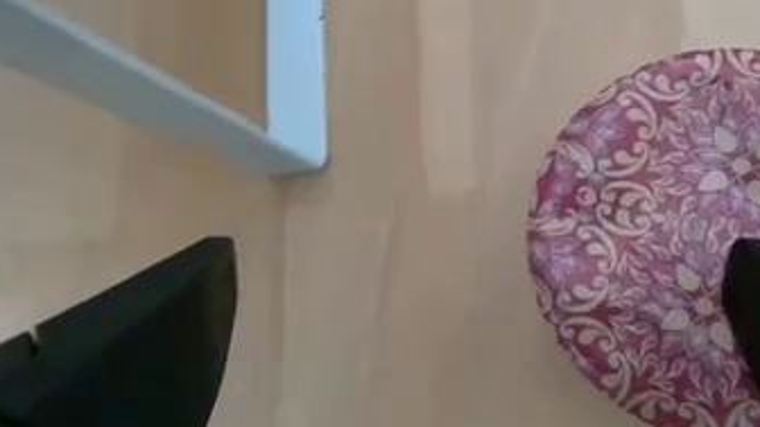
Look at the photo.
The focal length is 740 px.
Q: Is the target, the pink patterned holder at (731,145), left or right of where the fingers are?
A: right
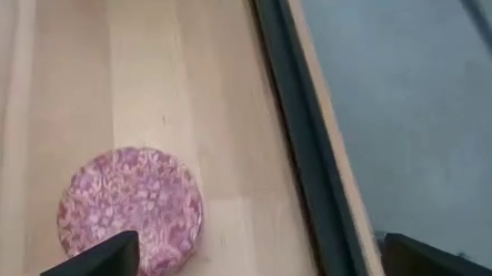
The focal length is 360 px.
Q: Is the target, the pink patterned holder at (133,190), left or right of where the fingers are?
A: left
